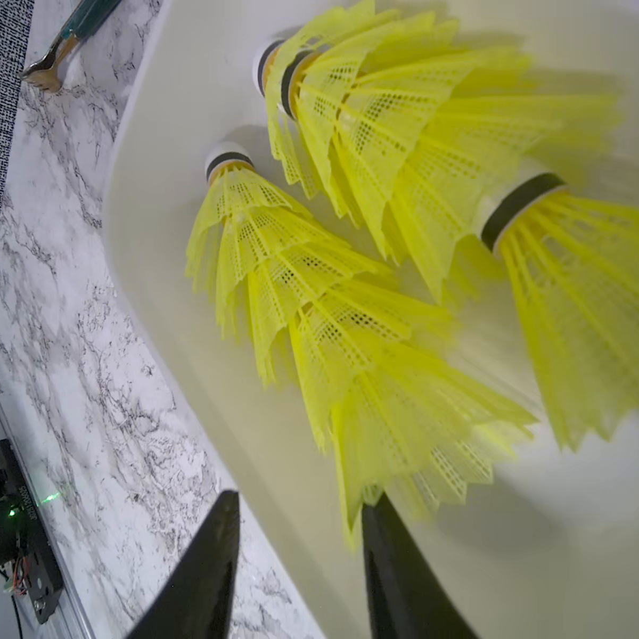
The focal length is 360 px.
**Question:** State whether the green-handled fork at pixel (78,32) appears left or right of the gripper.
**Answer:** I'd say left.

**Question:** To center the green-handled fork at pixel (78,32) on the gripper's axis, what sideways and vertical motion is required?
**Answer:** The gripper should go 19.3 cm to the left and 15.1 cm up.

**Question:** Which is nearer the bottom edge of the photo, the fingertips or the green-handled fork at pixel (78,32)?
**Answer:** The fingertips are closer to the bottom edge than the green-handled fork at pixel (78,32).

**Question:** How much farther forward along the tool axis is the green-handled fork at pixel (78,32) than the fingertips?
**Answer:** The green-handled fork at pixel (78,32): 31.2 cm.

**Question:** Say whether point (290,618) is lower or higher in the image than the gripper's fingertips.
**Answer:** Point (290,618) is lower in the image.

